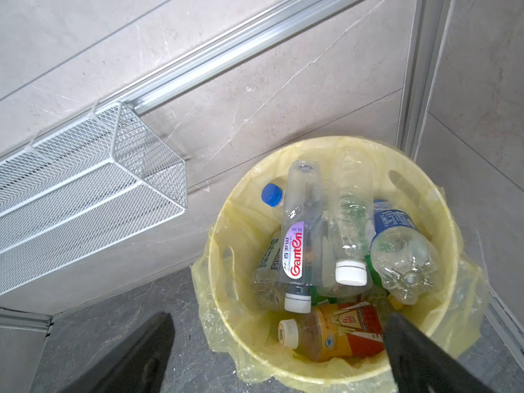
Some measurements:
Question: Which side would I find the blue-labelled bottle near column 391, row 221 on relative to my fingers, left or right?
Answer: Right, that's it.

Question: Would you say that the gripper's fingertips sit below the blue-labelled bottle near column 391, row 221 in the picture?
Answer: Yes.

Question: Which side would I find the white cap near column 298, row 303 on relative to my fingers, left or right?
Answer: Right, that's it.

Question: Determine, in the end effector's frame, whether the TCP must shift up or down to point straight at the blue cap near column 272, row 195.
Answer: For pointing at the blue cap near column 272, row 195, the required vertical shift in the tool frame is down.

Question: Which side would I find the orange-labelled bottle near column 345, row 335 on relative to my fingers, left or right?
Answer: Right, that's it.

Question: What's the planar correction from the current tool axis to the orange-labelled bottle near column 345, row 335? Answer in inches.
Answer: Go 3.3 in right and 6.8 in down.

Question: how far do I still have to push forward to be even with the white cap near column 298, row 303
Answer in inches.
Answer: 4.4 in forward.

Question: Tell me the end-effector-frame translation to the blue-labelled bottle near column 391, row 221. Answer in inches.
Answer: It's 5.1 in right, 1.8 in down and 5.7 in forward.

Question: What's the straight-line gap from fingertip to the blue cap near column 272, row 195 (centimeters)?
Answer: 24.6 cm away.

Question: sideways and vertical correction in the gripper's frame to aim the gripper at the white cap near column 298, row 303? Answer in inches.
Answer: Aligning the claw with the white cap near column 298, row 303 in the gripper's own frame takes 1.0 in right and 5.0 in down.

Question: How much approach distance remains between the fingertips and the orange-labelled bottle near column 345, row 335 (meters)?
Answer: Around 0.104 m forward.

